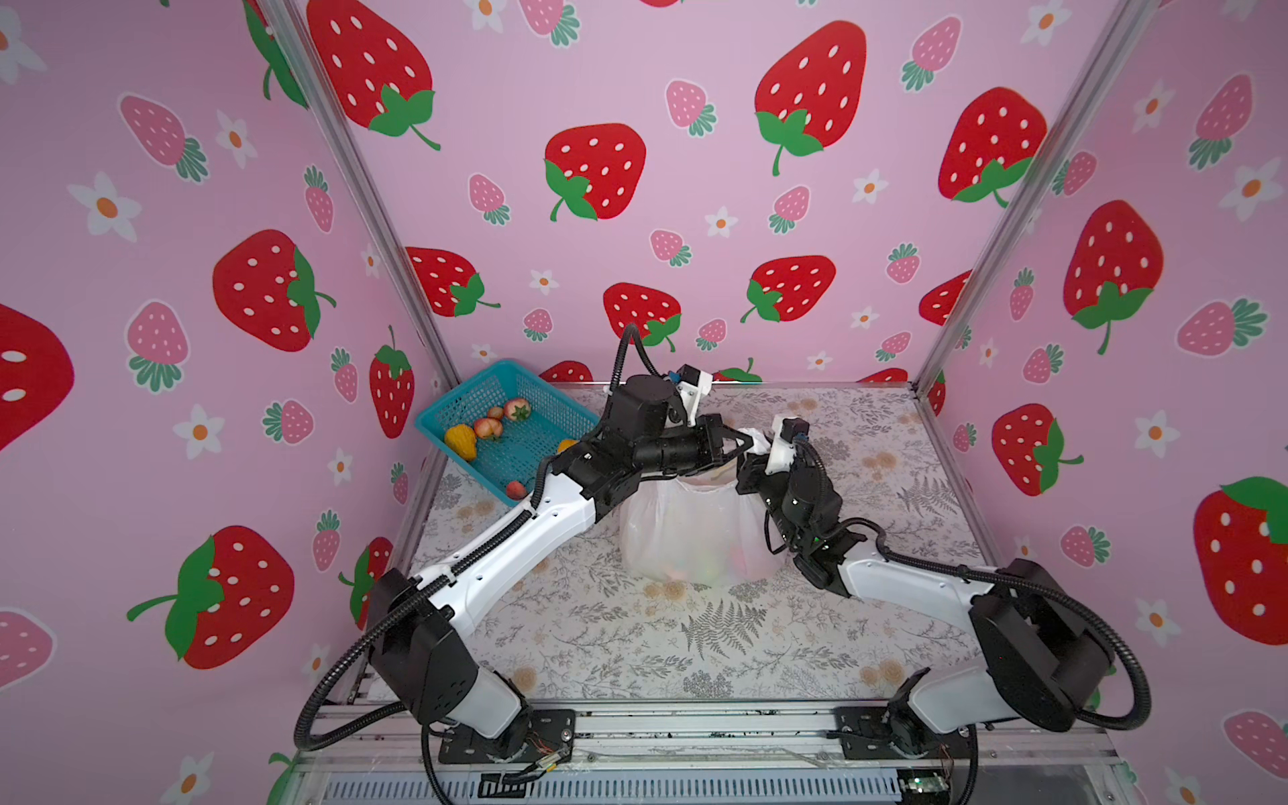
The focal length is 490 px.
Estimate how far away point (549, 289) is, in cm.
107.2
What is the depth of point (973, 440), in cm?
107.5
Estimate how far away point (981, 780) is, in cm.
71.7
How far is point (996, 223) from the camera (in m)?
0.956
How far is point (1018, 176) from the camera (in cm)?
89.3
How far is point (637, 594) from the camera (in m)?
0.903
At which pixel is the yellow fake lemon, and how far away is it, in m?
(462, 438), 1.068 m
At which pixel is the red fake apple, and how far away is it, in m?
(487, 428), 1.089 m
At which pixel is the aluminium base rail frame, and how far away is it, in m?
(619, 756), 0.740 m
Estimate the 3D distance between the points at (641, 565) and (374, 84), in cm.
89.1
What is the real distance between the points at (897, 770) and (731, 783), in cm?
24.9
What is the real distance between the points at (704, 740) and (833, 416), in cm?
75.5
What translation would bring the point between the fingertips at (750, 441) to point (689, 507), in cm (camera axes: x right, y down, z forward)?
-8.5, 10.3, 5.9
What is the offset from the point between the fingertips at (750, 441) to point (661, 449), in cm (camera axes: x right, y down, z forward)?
-12.9, 0.8, -9.1
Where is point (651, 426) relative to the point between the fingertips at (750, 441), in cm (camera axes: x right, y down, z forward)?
-13.9, -2.0, -12.7
